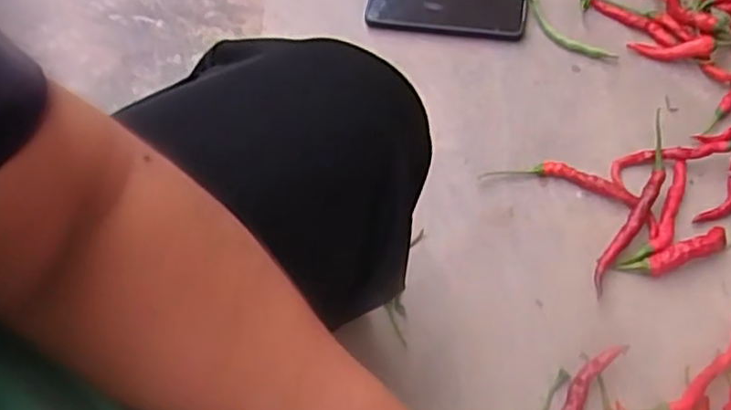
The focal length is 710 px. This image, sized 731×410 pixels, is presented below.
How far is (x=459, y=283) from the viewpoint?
0.573 metres

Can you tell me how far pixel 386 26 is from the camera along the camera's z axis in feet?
2.307

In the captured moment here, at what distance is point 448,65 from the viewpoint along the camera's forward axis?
0.679 metres

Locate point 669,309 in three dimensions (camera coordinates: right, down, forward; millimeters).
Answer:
(237, 81, 548)

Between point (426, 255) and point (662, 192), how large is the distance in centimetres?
20.3

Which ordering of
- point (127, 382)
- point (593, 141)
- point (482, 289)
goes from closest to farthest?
1. point (127, 382)
2. point (482, 289)
3. point (593, 141)

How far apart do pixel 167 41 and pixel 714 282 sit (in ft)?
2.869

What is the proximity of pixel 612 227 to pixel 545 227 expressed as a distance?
54mm

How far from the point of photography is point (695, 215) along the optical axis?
58.9 centimetres

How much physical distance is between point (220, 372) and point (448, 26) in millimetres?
488

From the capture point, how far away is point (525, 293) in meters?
0.561

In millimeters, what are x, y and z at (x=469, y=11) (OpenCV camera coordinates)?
(103, -191, 691)

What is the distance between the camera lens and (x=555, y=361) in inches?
20.73

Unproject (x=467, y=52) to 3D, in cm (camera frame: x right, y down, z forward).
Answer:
(10.0, -14.9, 68.6)

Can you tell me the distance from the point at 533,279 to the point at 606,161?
139mm

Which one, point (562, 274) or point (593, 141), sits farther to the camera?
point (593, 141)

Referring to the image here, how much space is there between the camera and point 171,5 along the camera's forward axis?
1148 mm

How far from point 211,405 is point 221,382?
14mm

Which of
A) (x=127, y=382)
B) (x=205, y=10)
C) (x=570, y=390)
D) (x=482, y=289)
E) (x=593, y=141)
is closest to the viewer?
(x=127, y=382)

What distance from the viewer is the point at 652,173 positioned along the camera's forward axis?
0.581 metres

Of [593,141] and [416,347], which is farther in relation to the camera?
[593,141]

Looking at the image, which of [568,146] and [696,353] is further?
[568,146]

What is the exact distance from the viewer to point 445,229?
595mm
